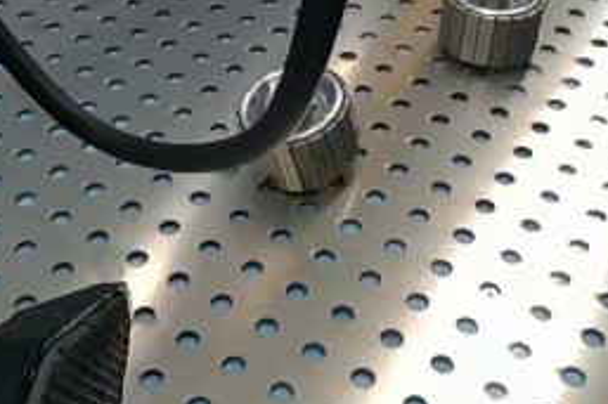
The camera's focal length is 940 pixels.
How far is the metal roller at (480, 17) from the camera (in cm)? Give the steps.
Real size ~ 3.5 cm
Opposite edges: (441, 17), (540, 17)
Size in the image = 540 - 441 = 99 px
Distance from the camera = focal length * real size / size in the image = 940 * 3.5 / 99 = 33.2 cm
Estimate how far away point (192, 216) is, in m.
0.293
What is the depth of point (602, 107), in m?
0.328
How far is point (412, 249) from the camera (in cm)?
28.0
